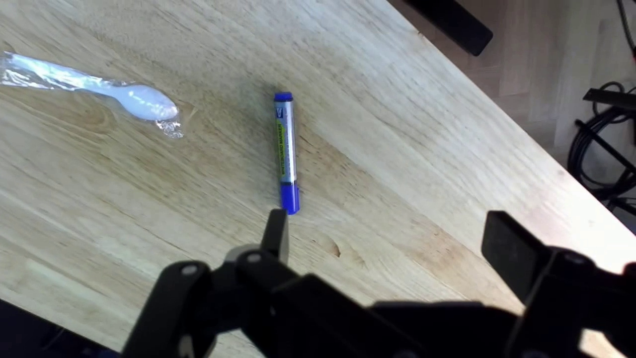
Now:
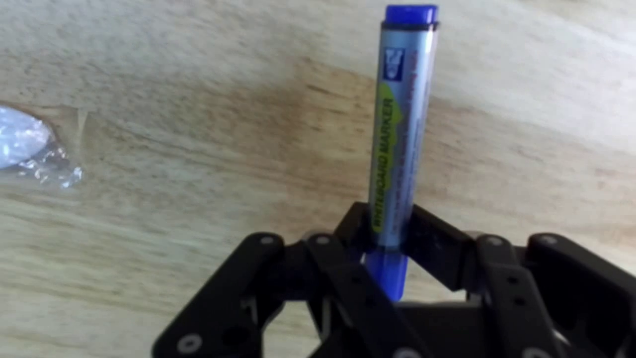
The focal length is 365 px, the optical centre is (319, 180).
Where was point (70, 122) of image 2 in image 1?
[188, 111]
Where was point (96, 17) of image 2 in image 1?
[222, 74]
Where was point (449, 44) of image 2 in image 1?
[365, 142]
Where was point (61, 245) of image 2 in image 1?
[152, 163]
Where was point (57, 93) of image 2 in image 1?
[188, 96]
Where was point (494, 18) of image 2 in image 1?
[386, 139]
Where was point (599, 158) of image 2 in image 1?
[414, 214]
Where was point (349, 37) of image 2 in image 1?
[325, 123]
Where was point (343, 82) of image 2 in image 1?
[315, 140]
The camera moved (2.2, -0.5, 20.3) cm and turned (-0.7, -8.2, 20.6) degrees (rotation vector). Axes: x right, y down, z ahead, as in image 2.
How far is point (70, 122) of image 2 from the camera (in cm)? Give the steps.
Same point in image 1: (188, 111)
Lens distortion: small
Corrected for the turn = (188, 111) rotated by (0.7, 8.2, -20.6) degrees = (228, 149)
Parallax in x = 228 - 70 = 158 px
Pixels from centre = 228 - 319 = -91 px
Depth = (focal length * move right - pixels from centre * move ahead) / parallax = (365 * 2.2 - (-91) * 20.3) / 158 = (803 - (-1847.3)) / 158 = 2650.3 / 158 = 16.8 cm
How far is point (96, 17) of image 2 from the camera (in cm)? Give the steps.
Same point in image 1: (222, 74)
Lens distortion: small
Corrected for the turn = (222, 74) rotated by (0.7, 8.2, -20.6) degrees = (244, 103)
Parallax in x = 244 - 96 = 148 px
Pixels from centre = 244 - 319 = -75 px
Depth = (focal length * move right - pixels from centre * move ahead) / parallax = (365 * 2.2 - (-75) * 20.3) / 148 = (803 - (-1522.5)) / 148 = 2325.5 / 148 = 15.7 cm
